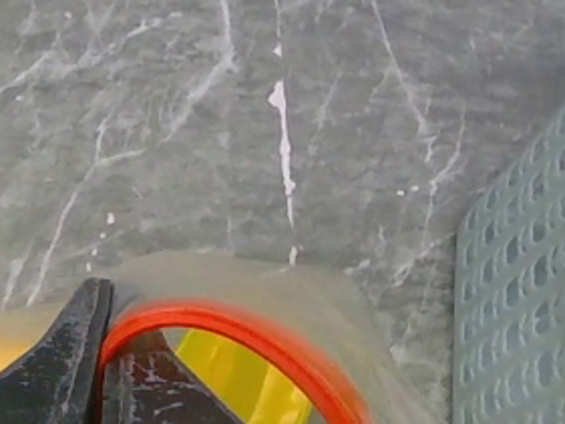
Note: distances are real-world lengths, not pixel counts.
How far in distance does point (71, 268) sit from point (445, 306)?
205mm

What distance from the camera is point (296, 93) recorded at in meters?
0.490

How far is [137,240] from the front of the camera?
40.8 cm

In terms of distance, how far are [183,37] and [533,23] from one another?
0.258m

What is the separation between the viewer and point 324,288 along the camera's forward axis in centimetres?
41.7

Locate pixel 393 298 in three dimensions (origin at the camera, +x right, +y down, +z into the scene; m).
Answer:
(0.058, 0.047, 0.443)

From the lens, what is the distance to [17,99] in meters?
0.424

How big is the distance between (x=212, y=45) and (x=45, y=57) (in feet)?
0.341

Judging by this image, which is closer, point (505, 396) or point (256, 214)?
point (505, 396)

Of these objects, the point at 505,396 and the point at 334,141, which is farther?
the point at 334,141

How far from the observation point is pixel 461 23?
565mm

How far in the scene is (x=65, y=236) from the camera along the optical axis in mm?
396

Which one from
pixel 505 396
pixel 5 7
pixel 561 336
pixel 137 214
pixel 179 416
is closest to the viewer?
pixel 179 416

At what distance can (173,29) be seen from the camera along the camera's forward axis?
48.3cm

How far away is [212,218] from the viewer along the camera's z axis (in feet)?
1.406

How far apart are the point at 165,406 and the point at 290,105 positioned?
15.75 inches

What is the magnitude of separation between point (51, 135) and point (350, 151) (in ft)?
0.580

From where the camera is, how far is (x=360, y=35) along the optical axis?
530 mm

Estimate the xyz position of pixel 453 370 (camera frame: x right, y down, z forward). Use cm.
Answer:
(8.6, 8.2, 42.7)

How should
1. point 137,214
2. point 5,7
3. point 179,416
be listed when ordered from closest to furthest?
point 179,416, point 137,214, point 5,7

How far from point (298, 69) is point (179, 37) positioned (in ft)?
0.251

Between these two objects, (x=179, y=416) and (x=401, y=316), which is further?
(x=401, y=316)

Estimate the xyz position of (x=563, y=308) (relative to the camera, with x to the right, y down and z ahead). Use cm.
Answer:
(11.1, 3.9, 33.8)
